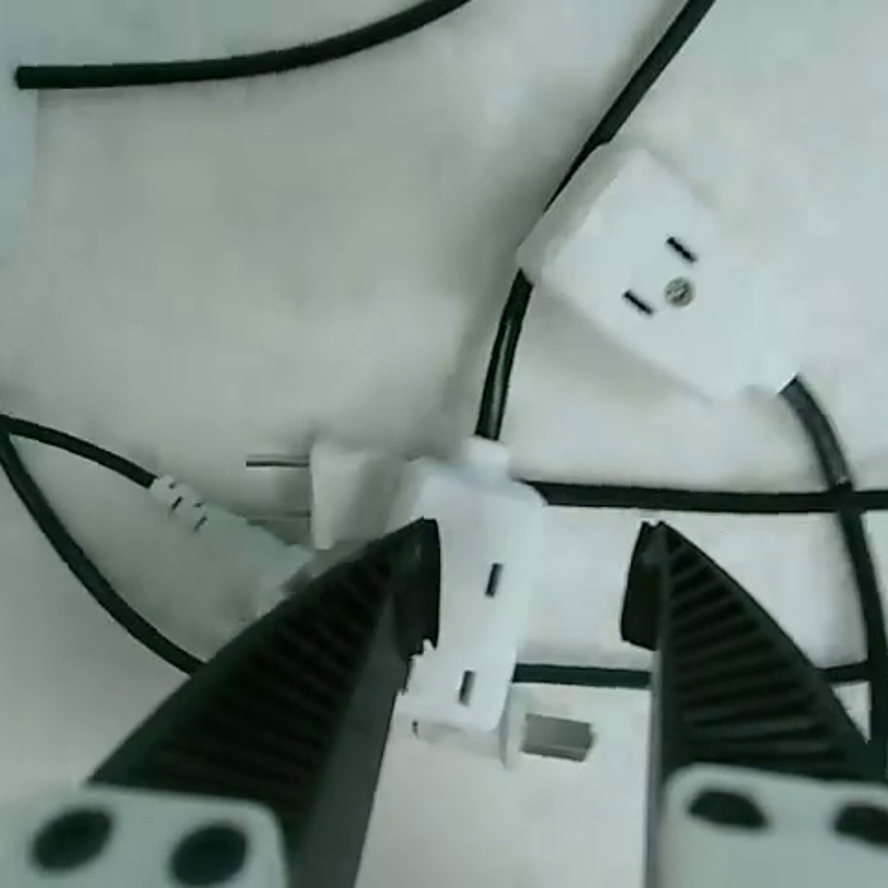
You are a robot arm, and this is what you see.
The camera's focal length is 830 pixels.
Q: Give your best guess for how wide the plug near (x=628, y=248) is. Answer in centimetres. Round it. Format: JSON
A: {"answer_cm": 3}
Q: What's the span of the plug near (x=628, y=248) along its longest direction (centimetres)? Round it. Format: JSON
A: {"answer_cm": 5}
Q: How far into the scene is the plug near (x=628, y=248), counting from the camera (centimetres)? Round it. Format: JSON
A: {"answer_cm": 15}
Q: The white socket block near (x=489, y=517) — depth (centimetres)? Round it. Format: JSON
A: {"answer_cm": 16}
